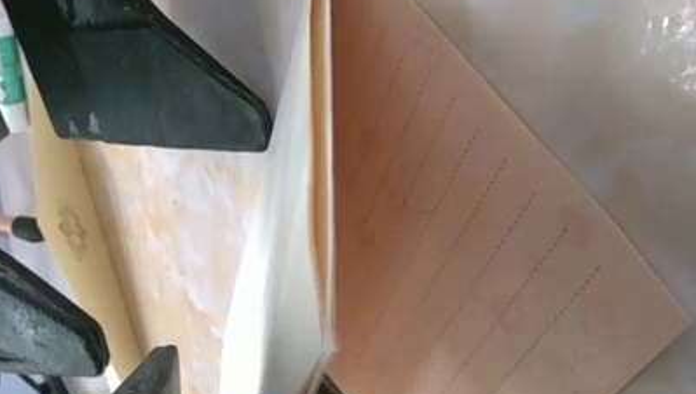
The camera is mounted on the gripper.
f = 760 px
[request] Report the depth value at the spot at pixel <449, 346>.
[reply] roughly 15.7cm
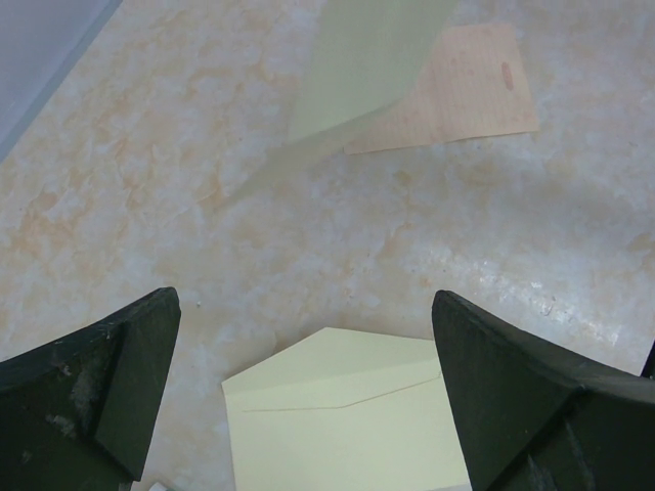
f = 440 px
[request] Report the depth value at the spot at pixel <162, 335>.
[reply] roughly 13.1cm
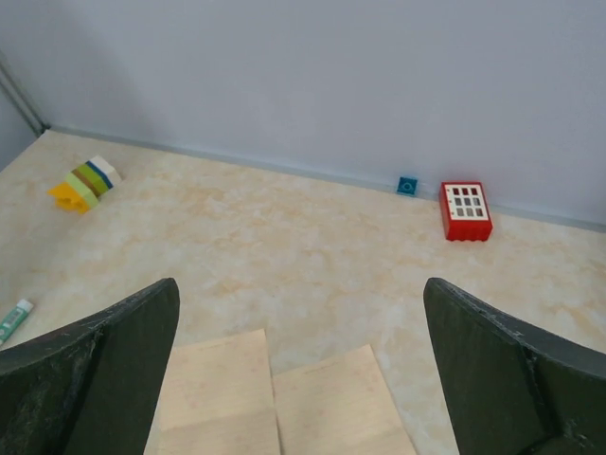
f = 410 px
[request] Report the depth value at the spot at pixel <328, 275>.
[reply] roughly 61.1cm
